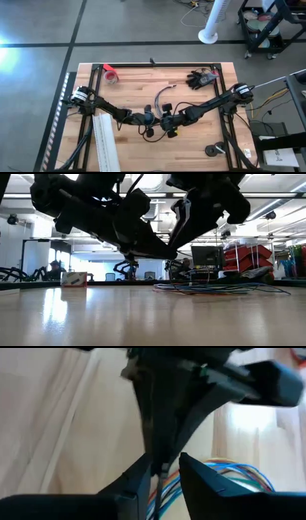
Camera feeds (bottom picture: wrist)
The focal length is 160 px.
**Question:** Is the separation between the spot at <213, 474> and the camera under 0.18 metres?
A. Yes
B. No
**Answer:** A

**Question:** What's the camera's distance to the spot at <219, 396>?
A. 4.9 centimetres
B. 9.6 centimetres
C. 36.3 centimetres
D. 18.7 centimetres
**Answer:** B

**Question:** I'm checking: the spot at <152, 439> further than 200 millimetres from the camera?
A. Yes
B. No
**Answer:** B

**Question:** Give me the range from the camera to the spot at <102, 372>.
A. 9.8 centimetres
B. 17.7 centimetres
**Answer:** B

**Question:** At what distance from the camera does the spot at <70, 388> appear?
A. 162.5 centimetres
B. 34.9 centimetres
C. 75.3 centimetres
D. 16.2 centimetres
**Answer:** D

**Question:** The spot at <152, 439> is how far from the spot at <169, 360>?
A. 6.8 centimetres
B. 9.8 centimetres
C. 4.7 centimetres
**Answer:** C

